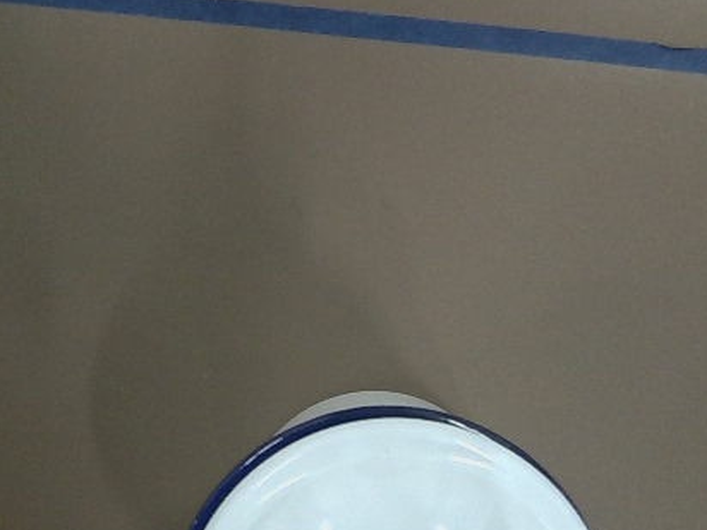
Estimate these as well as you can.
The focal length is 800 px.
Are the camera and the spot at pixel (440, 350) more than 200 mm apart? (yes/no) yes
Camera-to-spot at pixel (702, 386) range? As far as I can tell, the spot at pixel (702, 386) is 294 mm from the camera.
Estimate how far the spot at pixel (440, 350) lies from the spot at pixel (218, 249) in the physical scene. The 3D distance between the spot at pixel (218, 249) and the spot at pixel (440, 350) comes to 90 mm.
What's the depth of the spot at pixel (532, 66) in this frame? The distance from the camera to the spot at pixel (532, 66) comes out to 298 mm.
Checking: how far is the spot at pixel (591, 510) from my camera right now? The spot at pixel (591, 510) is at a depth of 293 mm.
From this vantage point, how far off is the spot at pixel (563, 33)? The distance from the camera to the spot at pixel (563, 33) comes out to 298 mm.
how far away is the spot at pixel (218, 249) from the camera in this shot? The distance between the lens and the spot at pixel (218, 249) is 296 mm.
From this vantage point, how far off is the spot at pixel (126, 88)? As far as I can tell, the spot at pixel (126, 88) is 298 mm from the camera.
